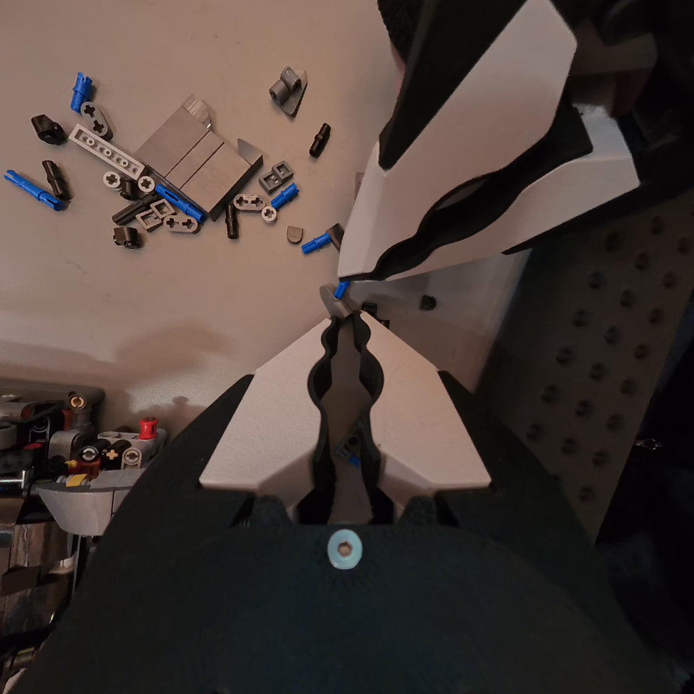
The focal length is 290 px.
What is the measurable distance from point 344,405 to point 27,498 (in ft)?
0.43

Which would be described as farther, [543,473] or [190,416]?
[190,416]

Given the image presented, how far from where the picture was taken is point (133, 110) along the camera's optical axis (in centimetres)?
14.0

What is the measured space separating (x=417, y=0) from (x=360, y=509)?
20.0 cm

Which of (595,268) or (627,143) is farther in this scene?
(595,268)

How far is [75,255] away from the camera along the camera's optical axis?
0.458 feet

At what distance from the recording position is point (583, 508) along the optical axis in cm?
16.3

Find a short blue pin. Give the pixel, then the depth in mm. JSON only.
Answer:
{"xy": [341, 289], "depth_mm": 153}

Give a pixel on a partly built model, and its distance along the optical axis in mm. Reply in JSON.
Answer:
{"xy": [75, 454], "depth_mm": 128}

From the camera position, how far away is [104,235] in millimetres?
141

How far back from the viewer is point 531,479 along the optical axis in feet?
0.21

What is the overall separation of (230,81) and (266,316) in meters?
0.12

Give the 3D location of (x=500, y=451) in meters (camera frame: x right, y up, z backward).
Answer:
(0.037, -0.025, -0.070)

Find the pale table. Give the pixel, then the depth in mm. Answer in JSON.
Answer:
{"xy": [112, 300], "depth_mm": 143}

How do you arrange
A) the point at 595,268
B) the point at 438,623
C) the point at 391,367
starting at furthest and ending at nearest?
1. the point at 595,268
2. the point at 391,367
3. the point at 438,623

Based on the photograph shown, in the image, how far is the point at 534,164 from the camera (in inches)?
3.15

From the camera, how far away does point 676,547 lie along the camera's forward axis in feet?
0.85

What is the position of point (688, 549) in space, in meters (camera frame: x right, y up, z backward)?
(0.293, -0.174, -0.250)

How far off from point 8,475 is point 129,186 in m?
0.13

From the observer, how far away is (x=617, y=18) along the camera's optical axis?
5.1 centimetres
